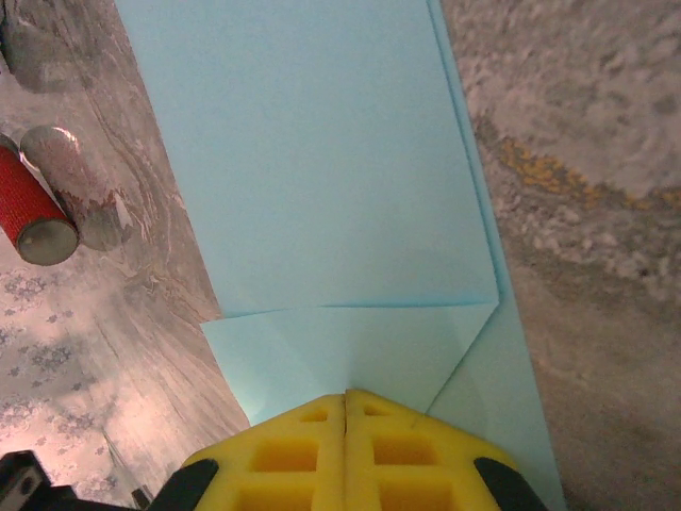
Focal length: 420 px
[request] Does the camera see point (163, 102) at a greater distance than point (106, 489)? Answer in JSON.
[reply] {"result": false}
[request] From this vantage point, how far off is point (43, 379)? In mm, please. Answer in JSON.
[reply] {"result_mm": 626}
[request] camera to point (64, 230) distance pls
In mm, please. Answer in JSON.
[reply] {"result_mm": 299}
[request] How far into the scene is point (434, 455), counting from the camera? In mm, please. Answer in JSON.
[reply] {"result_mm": 68}
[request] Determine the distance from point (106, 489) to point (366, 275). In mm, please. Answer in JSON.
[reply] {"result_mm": 810}
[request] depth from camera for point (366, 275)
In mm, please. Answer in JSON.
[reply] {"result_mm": 79}
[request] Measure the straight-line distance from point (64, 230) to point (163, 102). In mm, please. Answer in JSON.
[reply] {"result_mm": 229}
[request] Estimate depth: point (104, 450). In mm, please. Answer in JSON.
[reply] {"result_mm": 676}
